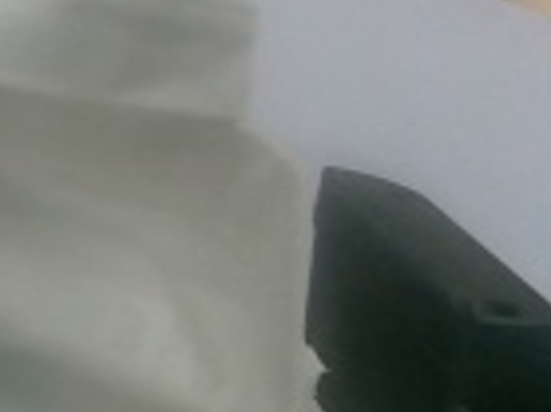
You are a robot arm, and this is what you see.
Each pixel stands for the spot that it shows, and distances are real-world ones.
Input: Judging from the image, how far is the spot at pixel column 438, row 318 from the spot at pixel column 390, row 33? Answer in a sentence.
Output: distance from the spot at pixel column 438, row 318 to the spot at pixel column 390, row 33 is roughly 25.4cm
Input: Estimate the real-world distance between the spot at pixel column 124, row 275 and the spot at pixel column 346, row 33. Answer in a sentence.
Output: A string stretched from the spot at pixel column 124, row 275 to the spot at pixel column 346, row 33 would measure 15.5cm.
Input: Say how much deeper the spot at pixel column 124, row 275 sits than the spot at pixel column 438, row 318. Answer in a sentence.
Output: Behind the spot at pixel column 438, row 318, at a greater camera distance, sits the spot at pixel column 124, row 275, by 11.7cm.
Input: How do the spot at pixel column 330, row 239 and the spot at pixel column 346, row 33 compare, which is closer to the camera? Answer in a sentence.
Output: Weighing the spot at pixel column 330, row 239 against the spot at pixel column 346, row 33 for camera distance, the nearer is the spot at pixel column 330, row 239.
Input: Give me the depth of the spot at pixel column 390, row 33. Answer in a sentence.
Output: The distance between the lens and the spot at pixel column 390, row 33 is 32.2cm.
